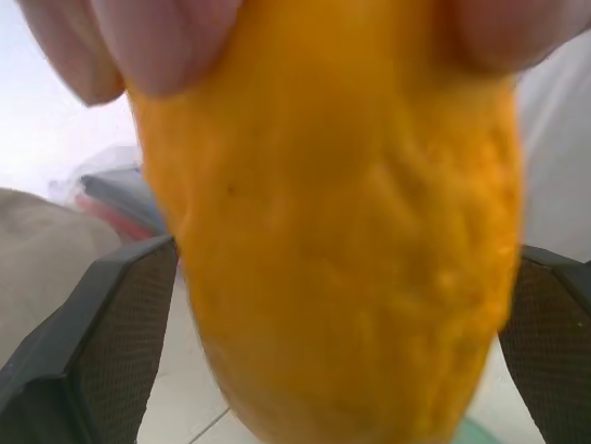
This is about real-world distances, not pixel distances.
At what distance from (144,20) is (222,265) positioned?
34 mm

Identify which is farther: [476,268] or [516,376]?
[516,376]

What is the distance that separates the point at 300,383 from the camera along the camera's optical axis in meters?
0.07

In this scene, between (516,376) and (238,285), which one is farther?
(516,376)

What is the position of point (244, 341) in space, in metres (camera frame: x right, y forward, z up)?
(-0.008, 0.068, -0.019)

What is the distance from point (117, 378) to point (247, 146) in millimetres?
42

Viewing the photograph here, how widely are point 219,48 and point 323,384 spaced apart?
0.164 feet

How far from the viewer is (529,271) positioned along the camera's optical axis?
0.265 feet

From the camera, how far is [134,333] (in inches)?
2.89

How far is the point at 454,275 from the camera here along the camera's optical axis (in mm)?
61

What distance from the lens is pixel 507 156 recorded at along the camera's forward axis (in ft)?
0.21

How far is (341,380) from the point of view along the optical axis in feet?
0.20

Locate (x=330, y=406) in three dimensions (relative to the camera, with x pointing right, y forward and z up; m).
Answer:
(0.005, 0.066, -0.028)

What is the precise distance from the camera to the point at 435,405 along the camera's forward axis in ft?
0.22

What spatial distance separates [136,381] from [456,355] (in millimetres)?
54

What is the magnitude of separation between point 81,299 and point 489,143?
0.07 meters

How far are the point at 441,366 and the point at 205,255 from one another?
0.04 meters

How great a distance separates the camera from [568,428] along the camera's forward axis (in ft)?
0.23

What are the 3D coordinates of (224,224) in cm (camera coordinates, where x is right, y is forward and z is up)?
(-1.0, 6.2, 0.0)

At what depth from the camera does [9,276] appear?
15.82 inches
